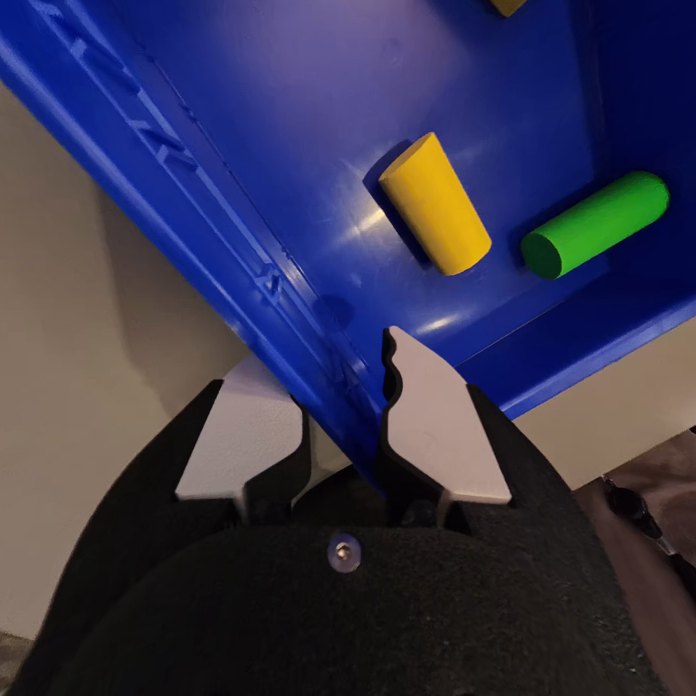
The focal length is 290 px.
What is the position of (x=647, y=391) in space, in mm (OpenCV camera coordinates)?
(268, 39, 261)

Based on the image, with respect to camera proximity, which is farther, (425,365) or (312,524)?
(312,524)

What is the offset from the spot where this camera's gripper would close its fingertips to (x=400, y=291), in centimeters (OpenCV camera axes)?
(3.3, -2.7, 3.6)

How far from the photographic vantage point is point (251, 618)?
0.138 feet

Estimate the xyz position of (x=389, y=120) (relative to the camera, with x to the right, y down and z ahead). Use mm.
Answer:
(21, -112, 143)

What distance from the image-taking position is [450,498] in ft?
0.204

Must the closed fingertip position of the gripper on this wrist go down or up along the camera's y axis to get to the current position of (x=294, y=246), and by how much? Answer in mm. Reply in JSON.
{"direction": "up", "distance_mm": 47}

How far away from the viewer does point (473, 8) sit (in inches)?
5.19

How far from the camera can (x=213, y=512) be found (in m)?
0.058

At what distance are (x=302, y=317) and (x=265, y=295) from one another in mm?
26

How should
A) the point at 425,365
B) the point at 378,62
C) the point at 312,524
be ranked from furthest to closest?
the point at 312,524, the point at 378,62, the point at 425,365

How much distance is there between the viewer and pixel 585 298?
0.198 meters

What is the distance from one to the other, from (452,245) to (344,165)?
0.223ft

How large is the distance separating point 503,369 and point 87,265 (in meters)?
0.245

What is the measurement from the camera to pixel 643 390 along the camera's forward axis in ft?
0.851

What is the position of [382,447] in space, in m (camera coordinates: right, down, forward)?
(0.009, 0.025, 0.072)

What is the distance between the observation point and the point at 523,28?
0.453 feet

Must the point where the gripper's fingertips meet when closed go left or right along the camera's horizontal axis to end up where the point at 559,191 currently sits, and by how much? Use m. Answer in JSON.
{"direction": "right", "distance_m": 0.126}

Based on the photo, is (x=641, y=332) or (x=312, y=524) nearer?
(x=641, y=332)

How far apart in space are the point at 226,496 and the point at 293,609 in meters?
0.026

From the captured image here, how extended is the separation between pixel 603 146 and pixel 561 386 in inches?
5.48

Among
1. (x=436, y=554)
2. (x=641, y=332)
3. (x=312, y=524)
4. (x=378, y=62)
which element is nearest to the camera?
(x=436, y=554)

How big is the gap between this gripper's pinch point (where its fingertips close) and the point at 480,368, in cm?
10.9

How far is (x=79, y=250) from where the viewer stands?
14.6 centimetres

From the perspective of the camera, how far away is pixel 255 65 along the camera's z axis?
0.126 metres

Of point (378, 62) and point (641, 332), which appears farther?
point (641, 332)

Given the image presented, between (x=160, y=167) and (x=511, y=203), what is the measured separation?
17.7 cm
